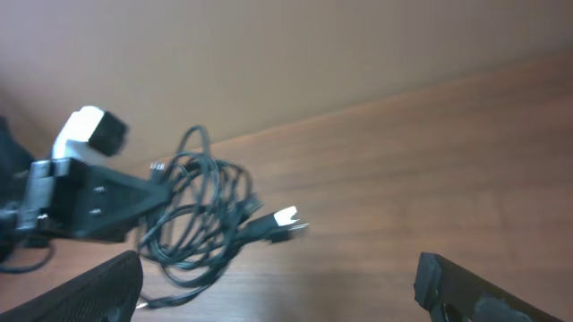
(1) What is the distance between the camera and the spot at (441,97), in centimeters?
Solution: Close to 51.7 centimeters.
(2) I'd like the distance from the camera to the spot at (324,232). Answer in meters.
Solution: 0.403 meters.
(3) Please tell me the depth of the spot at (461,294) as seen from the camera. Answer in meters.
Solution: Estimated at 0.073 meters.
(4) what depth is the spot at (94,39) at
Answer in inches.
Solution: I'd estimate 26.2 inches.
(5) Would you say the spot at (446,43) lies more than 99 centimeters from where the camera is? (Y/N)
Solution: N
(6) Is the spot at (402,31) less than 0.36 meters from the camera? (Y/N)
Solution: N
